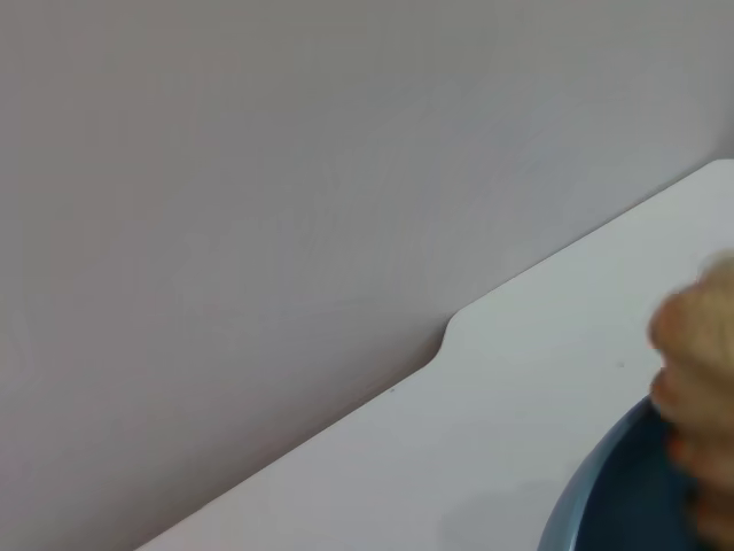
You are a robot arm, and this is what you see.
How far is point (629, 253) from where the picture was taken? [inches]
Answer:
20.6 inches
Camera-to-point (40, 414) range? [inches]
Answer:
11.1 inches
Find the distance between point (84, 388) and the camera. [inches]
Answer:
11.4 inches
How much distance separates the camera from point (84, 510)? [inches]
Answer:
12.6 inches
Calculate the distance from point (629, 253) to point (421, 328). [inches]
Answer:
7.4 inches
which of point (421, 328) and point (717, 56) does the camera see from farther away
Answer:
point (717, 56)
Measure point (40, 414) to point (84, 388), straight line. [inches]
Answer:
0.7 inches
